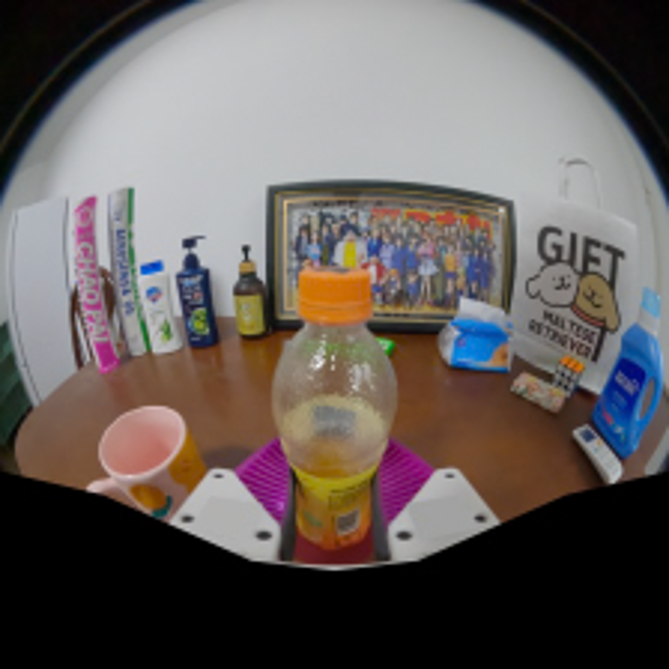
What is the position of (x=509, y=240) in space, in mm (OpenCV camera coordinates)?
(448, -240, 533)

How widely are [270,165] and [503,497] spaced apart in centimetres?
80.6

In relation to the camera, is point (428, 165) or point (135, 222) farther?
point (135, 222)

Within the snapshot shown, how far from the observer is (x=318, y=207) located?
1.873 ft

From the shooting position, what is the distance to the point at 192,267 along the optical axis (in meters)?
0.478

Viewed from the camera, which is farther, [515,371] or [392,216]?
[392,216]

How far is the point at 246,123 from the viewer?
0.520m

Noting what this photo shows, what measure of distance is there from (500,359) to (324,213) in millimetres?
500

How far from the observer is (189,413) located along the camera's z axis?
0.330 metres

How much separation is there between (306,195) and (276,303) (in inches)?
10.68

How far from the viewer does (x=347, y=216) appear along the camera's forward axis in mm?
569

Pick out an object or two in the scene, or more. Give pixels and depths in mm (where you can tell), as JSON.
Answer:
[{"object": "cup", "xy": [141, 455], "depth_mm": 185}, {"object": "worktop", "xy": [449, 413], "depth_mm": 336}, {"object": "sign", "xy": [574, 300]}, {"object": "bottle", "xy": [333, 404]}]

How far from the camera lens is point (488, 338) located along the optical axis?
434 millimetres

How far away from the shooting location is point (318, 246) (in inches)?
23.16

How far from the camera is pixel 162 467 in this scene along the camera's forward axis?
0.134 m

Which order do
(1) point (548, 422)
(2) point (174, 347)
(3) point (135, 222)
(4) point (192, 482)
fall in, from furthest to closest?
(3) point (135, 222), (2) point (174, 347), (1) point (548, 422), (4) point (192, 482)

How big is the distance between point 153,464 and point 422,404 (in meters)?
0.362

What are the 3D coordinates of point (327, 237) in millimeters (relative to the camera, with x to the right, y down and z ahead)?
(-21, -223, 583)
